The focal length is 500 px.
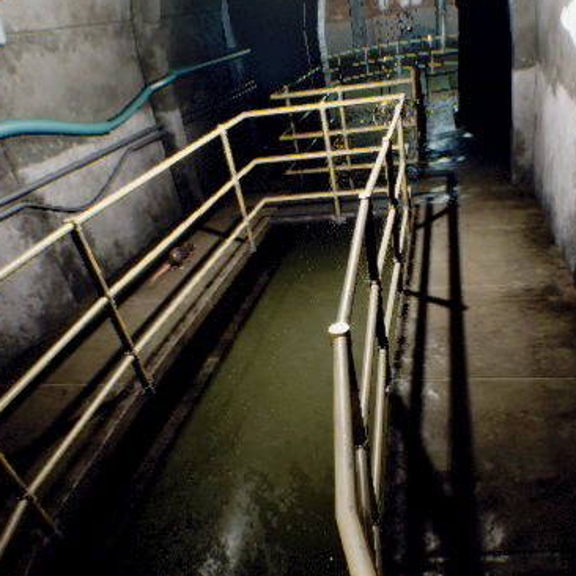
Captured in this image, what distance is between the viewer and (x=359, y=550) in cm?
90

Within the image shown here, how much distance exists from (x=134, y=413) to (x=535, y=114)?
16.6 ft

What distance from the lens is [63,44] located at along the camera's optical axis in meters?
5.37

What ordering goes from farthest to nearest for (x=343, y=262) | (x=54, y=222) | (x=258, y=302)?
(x=343, y=262) > (x=258, y=302) > (x=54, y=222)

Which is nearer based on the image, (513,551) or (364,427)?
(364,427)

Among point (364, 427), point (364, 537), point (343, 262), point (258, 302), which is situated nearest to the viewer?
point (364, 537)

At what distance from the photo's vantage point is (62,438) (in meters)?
3.45

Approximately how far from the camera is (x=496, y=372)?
309 centimetres

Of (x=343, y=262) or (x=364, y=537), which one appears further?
(x=343, y=262)

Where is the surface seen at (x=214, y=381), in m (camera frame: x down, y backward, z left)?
(0.96, -5.09, 0.70)

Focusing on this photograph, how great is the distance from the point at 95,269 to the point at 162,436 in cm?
165

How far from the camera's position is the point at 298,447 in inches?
167

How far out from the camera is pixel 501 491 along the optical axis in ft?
7.50

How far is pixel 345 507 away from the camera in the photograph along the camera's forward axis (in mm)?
990

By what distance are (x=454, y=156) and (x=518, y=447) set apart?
597 cm

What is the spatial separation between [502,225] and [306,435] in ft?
9.62

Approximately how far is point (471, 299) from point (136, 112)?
463cm

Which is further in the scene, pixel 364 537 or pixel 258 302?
pixel 258 302

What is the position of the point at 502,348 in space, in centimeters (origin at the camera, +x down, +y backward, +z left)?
(42, -329, -149)

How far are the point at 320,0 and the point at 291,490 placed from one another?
38.6 feet

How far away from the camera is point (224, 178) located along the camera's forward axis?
876cm

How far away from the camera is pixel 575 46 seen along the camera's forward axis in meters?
3.60

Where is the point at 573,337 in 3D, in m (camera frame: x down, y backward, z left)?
(0.34, -3.23, -1.98)
